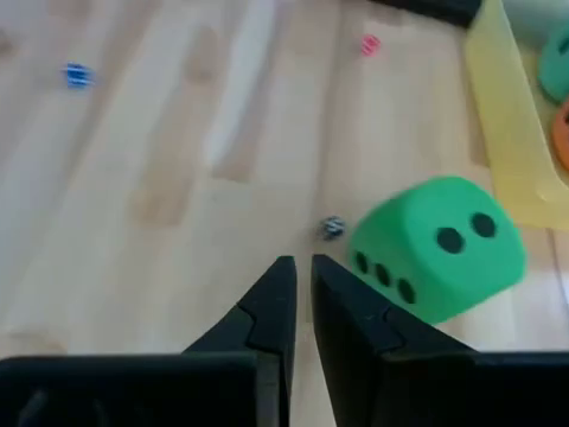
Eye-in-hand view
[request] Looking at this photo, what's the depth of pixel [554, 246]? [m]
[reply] 0.34 meters
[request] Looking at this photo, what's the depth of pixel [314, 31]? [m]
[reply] 0.40 meters
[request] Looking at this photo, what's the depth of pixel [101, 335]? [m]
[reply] 0.24 meters
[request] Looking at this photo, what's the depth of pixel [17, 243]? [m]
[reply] 0.25 meters
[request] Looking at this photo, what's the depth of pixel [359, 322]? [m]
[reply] 0.07 meters
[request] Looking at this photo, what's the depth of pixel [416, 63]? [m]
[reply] 0.41 meters
